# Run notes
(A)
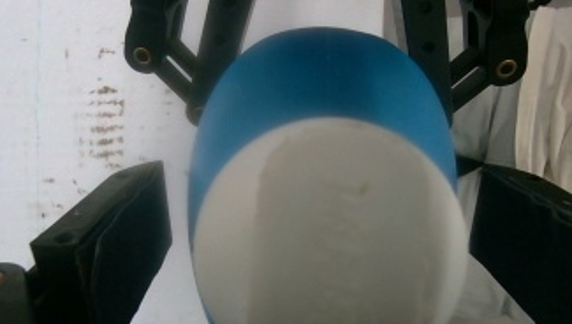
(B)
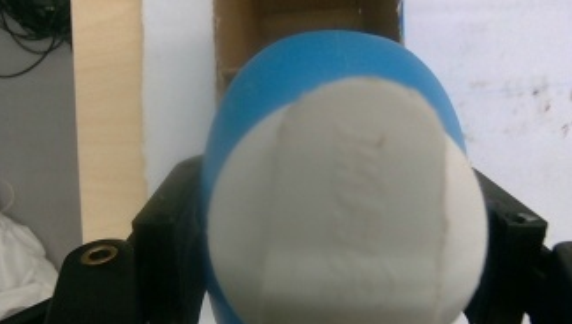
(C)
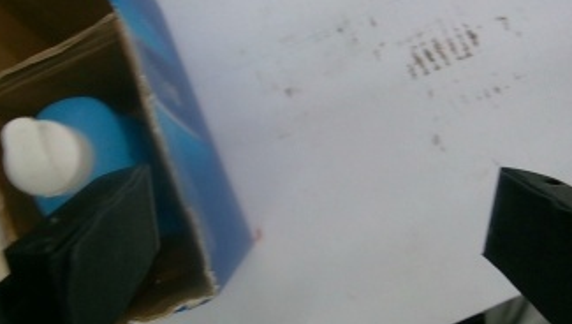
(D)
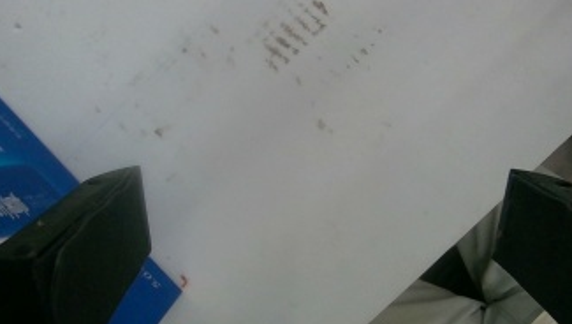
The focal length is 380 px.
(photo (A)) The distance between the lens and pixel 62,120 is 33.6cm.
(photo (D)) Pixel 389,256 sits 34.6cm from the camera.
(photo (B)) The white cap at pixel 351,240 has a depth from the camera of 6.0cm.
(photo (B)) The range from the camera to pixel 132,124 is 40.2cm.
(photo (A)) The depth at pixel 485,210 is 11.9cm.
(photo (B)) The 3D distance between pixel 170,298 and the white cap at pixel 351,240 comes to 4.0cm.
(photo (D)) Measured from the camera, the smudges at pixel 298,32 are 33.7cm away.
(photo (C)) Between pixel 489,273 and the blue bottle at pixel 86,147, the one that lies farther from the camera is pixel 489,273.
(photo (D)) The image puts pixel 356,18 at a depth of 33.7cm.
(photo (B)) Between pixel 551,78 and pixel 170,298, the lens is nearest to pixel 170,298.
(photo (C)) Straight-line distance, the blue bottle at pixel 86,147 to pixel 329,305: 25.8cm.
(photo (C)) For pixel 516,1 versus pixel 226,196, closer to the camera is pixel 226,196.
